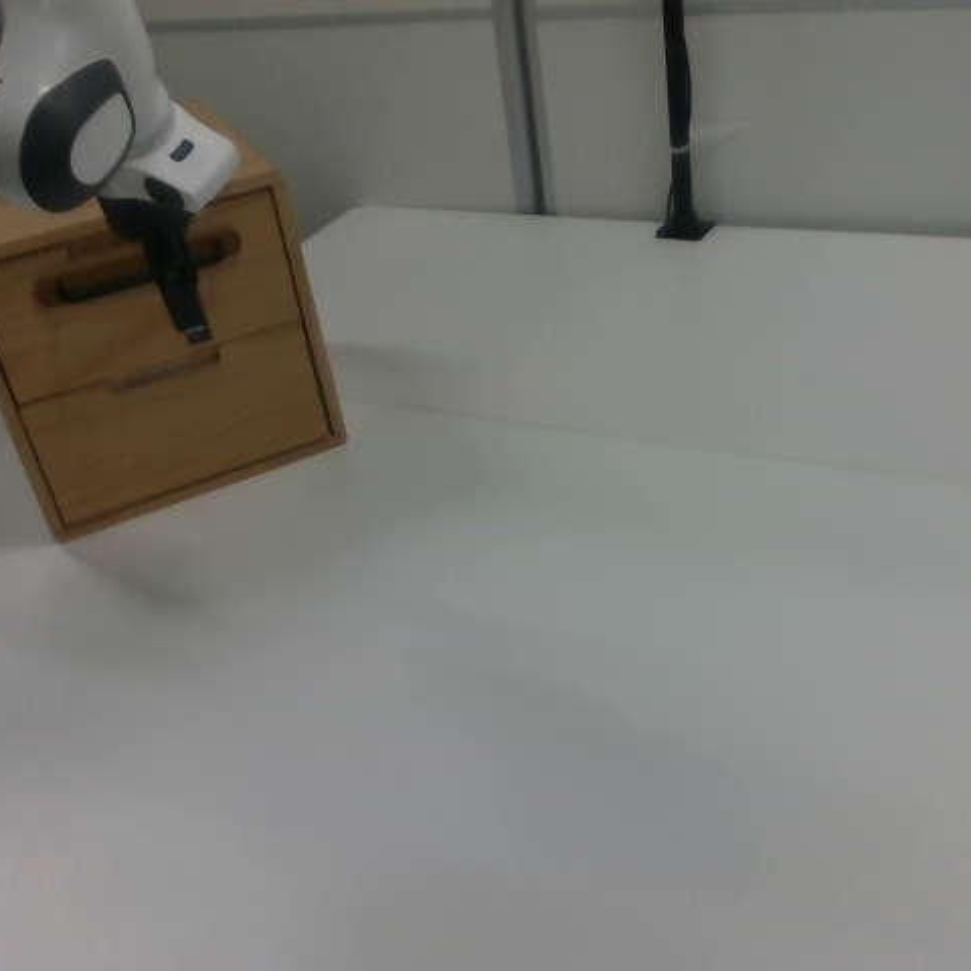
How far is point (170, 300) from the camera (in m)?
1.021
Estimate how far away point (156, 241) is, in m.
1.009
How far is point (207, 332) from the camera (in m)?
1.095
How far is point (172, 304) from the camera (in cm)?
102.4
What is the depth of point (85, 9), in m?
0.826
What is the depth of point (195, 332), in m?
1.080
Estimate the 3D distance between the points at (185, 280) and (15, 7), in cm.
25.2
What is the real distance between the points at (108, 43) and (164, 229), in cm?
18.0
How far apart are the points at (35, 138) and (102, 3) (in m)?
0.109
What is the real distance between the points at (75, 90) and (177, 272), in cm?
20.4
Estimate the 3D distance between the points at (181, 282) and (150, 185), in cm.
9.8
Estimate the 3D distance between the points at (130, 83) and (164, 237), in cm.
15.2
